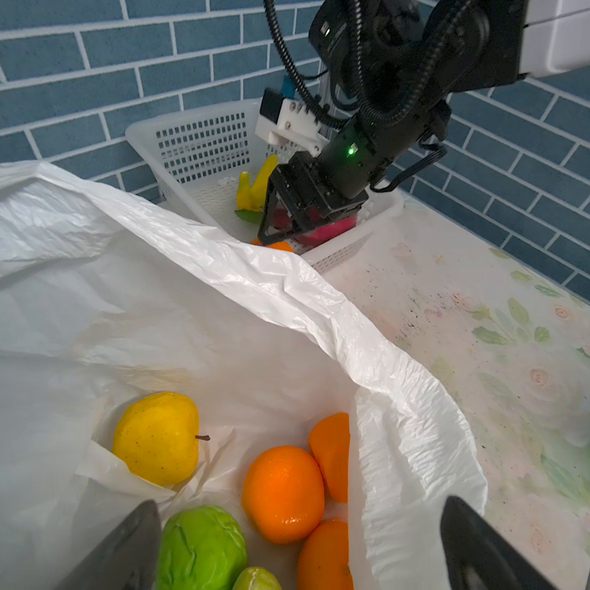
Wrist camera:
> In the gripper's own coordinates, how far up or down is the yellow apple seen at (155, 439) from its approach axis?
12.1 centimetres down
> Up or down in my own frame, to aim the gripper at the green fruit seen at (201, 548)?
down
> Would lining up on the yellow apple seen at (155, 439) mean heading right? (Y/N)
N
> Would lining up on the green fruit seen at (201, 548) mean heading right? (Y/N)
N
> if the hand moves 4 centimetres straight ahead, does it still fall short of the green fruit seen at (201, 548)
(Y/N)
Y
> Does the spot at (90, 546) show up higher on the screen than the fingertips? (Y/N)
N
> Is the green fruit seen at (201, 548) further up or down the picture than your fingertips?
down
